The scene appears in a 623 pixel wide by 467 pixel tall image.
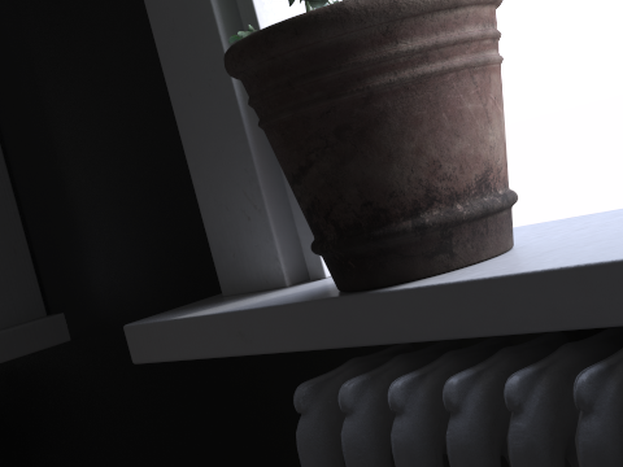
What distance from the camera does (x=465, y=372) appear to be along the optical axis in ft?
4.14

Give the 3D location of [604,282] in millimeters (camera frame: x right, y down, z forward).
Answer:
(290, 48, 1150)

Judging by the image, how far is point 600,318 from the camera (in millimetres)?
1163

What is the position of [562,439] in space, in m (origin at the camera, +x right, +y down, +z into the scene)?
(0.26, 0.21, 1.18)

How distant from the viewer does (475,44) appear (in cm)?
140

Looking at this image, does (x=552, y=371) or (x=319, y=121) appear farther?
(x=319, y=121)

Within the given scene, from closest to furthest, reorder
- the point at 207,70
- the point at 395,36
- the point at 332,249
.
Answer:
the point at 395,36 → the point at 332,249 → the point at 207,70

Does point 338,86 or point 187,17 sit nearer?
point 338,86

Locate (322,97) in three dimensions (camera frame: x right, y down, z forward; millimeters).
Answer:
(13, -161, 1368)

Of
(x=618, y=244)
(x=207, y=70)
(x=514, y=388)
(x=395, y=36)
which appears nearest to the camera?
(x=514, y=388)

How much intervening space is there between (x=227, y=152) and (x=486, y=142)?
1.77ft

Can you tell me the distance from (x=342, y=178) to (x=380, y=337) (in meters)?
0.20

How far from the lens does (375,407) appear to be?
1379 mm

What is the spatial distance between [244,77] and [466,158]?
30cm

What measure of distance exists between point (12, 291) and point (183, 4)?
111cm

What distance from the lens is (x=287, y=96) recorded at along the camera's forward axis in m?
1.40

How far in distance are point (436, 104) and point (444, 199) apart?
0.11m

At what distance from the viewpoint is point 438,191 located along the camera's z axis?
1386mm

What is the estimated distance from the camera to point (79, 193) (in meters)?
2.50

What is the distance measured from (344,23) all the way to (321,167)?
183 millimetres

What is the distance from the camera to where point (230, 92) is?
1788 mm

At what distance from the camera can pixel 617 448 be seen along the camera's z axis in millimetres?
1099
